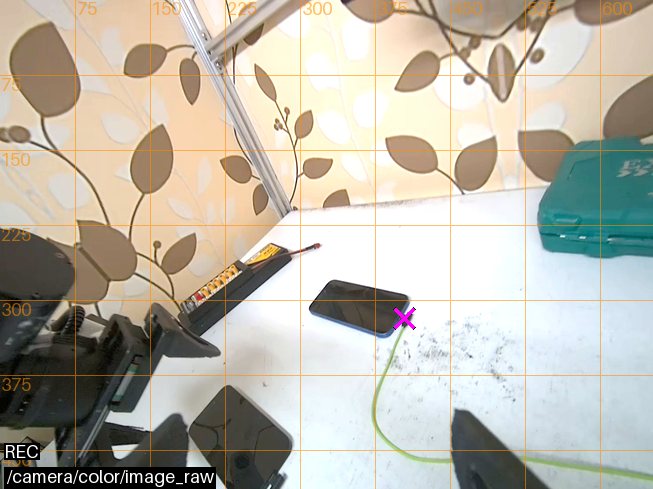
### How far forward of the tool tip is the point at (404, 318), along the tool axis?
Estimated 25.4 centimeters.

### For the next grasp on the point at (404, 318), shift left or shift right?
right

